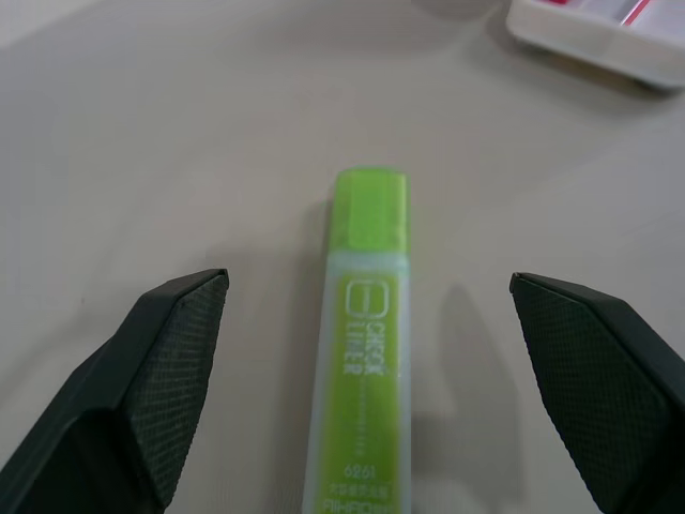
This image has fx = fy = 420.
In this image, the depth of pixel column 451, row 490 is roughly 4.2 inches.
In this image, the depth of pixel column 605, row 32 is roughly 6.6 inches.
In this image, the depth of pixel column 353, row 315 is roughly 4.3 inches.
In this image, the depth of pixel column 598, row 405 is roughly 2.7 inches.
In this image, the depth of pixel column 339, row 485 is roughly 3.6 inches.
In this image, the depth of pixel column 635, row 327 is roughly 2.7 inches.
